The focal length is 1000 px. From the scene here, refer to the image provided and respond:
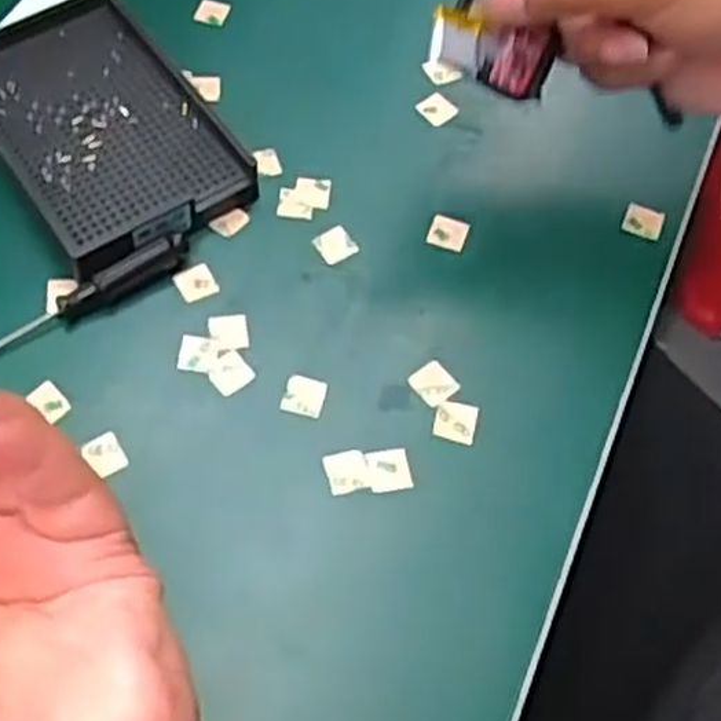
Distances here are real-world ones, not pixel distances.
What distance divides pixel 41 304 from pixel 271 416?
0.350 feet

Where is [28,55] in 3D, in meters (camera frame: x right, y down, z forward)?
(-0.157, -0.143, 0.447)

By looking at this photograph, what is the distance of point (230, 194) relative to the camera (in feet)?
1.404

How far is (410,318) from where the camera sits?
422mm

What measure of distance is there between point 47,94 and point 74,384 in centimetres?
14.5

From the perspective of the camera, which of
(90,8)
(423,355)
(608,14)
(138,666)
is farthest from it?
(90,8)

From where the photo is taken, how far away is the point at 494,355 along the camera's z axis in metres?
0.419

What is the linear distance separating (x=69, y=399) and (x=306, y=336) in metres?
0.097

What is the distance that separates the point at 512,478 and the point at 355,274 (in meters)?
0.105

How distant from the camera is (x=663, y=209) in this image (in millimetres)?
457

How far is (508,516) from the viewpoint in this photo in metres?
0.384

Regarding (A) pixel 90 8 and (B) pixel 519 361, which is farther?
(A) pixel 90 8

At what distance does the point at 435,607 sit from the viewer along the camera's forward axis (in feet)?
1.205

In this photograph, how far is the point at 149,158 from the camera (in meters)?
0.428

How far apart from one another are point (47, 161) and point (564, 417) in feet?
0.791

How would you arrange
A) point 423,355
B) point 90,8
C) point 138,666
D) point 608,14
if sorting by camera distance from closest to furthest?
point 138,666, point 608,14, point 423,355, point 90,8

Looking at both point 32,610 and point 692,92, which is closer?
point 32,610

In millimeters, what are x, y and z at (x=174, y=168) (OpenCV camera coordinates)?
(-82, -84, 426)

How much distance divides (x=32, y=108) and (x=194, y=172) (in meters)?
0.084

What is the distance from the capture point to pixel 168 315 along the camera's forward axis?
1.335 ft

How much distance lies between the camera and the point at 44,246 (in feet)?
1.342

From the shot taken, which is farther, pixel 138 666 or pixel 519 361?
pixel 519 361

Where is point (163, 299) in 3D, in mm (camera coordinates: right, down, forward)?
(-82, -26, 410)
